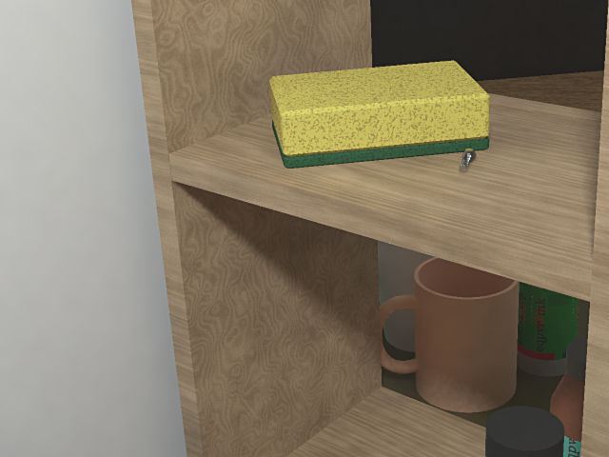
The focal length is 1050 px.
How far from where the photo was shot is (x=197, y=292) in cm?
62.0

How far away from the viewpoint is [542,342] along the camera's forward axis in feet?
2.681

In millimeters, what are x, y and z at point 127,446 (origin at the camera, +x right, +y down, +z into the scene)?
(-112, 137, 661)

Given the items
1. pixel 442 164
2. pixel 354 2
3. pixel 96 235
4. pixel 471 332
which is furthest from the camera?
pixel 471 332

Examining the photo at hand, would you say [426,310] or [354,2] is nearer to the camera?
[354,2]

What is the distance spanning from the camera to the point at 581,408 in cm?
60.1

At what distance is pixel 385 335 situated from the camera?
893 millimetres

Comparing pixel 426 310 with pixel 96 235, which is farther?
pixel 426 310

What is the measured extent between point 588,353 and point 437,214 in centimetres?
9.2

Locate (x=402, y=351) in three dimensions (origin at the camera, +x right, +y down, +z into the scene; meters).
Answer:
(0.082, 0.103, 0.876)

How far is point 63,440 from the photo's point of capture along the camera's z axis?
627 mm

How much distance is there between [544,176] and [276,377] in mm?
260

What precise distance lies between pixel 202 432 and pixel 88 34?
0.253m

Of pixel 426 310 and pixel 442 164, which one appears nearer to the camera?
pixel 442 164

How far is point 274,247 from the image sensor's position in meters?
0.665

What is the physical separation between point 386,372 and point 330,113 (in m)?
0.362

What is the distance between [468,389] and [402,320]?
0.333 ft

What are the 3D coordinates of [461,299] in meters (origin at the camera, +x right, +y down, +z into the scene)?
(0.112, 0.051, 0.752)

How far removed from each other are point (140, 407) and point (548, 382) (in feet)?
1.103

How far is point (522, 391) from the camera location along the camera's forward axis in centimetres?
81.1

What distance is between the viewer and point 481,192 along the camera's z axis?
501mm

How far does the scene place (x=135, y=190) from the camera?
0.612 metres

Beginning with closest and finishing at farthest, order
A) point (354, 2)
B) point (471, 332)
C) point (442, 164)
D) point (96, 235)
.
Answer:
point (442, 164) < point (96, 235) < point (354, 2) < point (471, 332)
